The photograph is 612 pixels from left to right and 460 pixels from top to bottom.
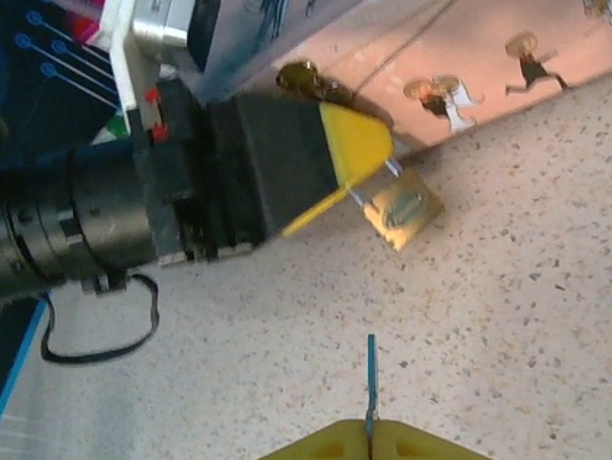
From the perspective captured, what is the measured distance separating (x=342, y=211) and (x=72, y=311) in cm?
40.1

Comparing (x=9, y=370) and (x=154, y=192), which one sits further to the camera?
(x=9, y=370)

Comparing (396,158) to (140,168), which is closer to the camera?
(140,168)

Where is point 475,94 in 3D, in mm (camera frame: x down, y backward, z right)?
(-58, -238, 72)

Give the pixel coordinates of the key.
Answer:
(368, 384)

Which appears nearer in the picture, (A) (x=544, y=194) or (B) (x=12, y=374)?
(A) (x=544, y=194)

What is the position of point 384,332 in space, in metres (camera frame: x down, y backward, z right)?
(0.048, -0.268, 0.038)

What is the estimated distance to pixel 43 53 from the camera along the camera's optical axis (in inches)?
31.07

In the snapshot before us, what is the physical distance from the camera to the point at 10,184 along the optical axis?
23.3 centimetres

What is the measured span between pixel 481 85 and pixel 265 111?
0.294ft

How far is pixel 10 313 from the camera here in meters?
0.74

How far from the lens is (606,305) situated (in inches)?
7.52

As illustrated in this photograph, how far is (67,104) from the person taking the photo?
2.636 feet

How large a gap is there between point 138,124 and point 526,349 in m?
0.17

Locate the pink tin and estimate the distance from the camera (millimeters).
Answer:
(509, 31), 206 millimeters

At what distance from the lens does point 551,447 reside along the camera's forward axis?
0.613 ft

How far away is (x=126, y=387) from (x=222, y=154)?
0.28 m

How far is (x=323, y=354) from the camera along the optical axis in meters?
0.29

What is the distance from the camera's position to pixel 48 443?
525 millimetres

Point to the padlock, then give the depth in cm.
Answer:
[400, 215], 24.8 cm
